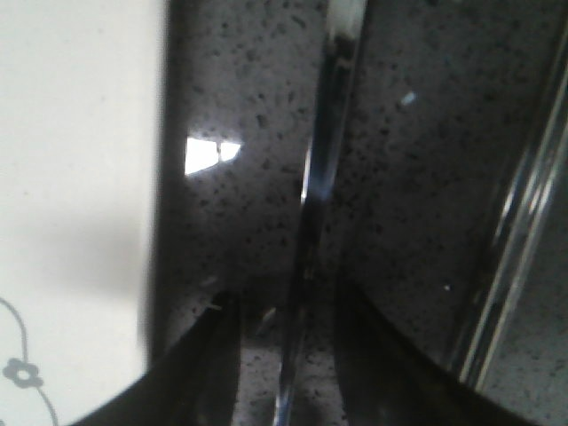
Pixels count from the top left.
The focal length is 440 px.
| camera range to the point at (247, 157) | 0.114 m |
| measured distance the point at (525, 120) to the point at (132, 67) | 0.097 m |
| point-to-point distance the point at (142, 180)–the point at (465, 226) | 0.087 m |
